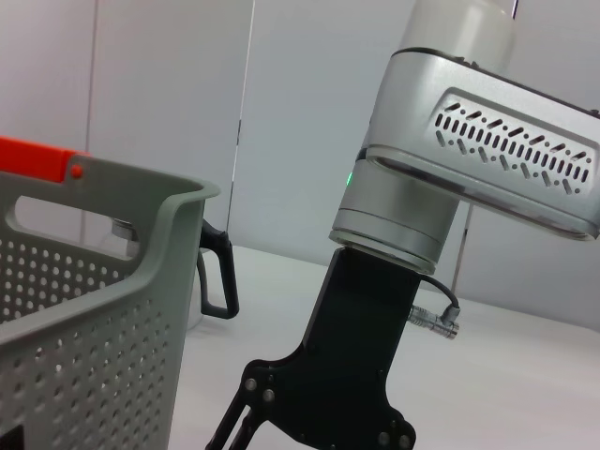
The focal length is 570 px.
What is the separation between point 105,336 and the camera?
25.6cm

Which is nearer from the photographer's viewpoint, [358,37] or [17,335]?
[17,335]

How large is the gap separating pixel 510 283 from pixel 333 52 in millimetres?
438

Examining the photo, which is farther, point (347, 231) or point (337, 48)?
point (337, 48)

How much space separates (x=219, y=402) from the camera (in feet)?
1.534

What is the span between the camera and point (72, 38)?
21.48 inches

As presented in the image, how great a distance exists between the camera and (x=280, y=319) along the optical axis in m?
0.665

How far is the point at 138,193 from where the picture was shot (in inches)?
14.62

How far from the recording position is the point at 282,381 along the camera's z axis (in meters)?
0.283

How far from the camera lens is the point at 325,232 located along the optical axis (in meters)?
0.926

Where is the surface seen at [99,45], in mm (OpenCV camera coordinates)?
(-197, -185, 584)

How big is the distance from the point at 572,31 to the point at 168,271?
2.346 feet

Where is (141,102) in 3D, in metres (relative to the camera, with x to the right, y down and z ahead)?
(-0.179, -0.147, 0.672)

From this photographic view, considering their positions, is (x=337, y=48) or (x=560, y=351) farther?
(x=337, y=48)

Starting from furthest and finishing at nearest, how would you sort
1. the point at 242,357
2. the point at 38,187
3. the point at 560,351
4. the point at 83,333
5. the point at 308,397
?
1. the point at 560,351
2. the point at 242,357
3. the point at 38,187
4. the point at 308,397
5. the point at 83,333

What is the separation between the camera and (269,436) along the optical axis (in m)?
0.434

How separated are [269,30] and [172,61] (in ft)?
0.779

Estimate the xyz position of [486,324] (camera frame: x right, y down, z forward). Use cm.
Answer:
(25.2, 12.7, 75.4)

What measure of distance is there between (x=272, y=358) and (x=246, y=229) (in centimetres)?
43.1

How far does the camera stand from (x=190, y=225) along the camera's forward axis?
0.303 metres

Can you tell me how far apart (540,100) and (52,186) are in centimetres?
31.3

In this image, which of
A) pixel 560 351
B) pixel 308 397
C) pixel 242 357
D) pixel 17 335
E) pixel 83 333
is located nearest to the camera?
pixel 17 335

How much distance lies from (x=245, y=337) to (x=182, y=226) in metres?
0.330
